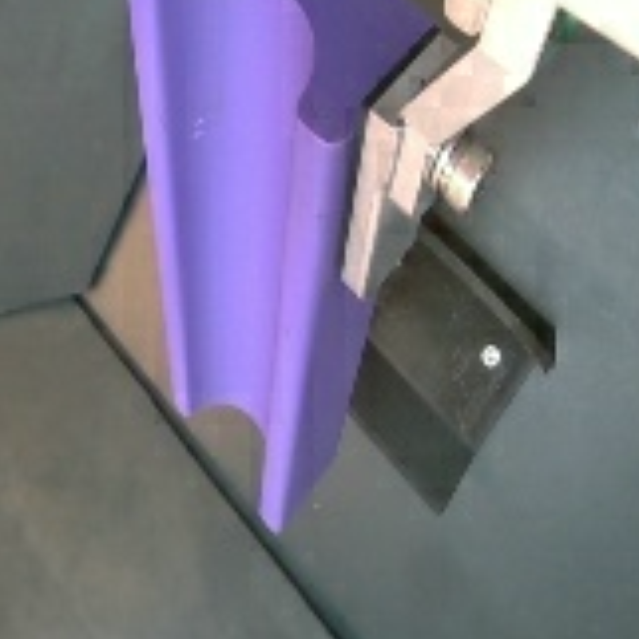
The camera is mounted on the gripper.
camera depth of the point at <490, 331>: 0.40 metres
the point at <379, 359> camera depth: 0.43 metres
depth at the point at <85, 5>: 0.41 metres
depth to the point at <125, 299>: 0.50 metres
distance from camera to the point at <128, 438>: 0.49 metres
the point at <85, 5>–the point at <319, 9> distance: 0.36 metres
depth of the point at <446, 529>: 0.44 metres
